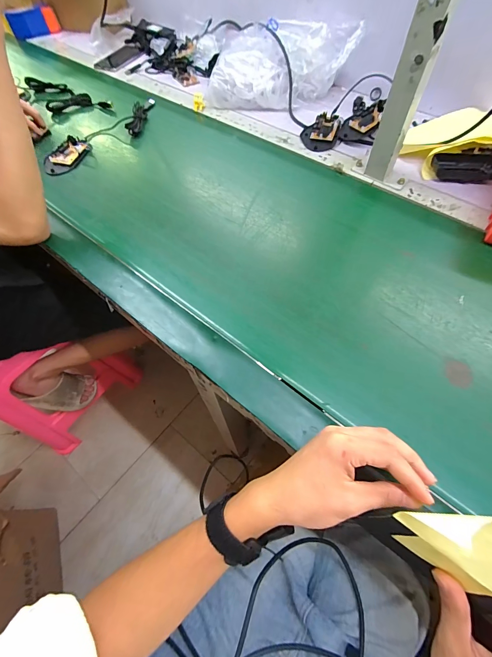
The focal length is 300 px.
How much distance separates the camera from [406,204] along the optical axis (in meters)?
0.518

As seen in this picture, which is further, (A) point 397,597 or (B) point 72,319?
(B) point 72,319

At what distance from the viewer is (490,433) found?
32.5 centimetres

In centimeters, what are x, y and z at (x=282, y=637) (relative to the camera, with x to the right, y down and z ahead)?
(4.2, 36.3, 35.8)

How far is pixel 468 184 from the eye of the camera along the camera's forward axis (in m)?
0.540

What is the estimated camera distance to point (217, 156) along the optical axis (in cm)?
60.1

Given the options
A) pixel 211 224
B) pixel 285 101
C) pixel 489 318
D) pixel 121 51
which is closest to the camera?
pixel 489 318

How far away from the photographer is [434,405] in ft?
1.121

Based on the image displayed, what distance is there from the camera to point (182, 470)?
1013mm

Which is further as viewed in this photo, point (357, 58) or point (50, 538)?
point (50, 538)

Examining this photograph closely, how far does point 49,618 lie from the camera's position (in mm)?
242

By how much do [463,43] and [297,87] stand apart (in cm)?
31.2

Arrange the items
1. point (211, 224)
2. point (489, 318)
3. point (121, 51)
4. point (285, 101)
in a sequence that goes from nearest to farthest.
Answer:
point (489, 318)
point (211, 224)
point (285, 101)
point (121, 51)

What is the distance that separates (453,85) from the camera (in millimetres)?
624

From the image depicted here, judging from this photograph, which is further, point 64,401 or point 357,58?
point 64,401

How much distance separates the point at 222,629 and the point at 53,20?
4.975ft

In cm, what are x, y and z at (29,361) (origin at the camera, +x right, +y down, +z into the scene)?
(-55.0, 8.3, 77.2)

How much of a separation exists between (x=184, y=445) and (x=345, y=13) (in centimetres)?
121.7

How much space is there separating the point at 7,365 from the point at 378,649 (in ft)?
2.883

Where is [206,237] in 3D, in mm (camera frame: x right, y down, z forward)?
(-63, -144, 483)

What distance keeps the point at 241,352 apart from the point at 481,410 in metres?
0.277

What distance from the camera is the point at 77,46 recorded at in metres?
0.920

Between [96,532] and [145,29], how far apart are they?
1503 millimetres
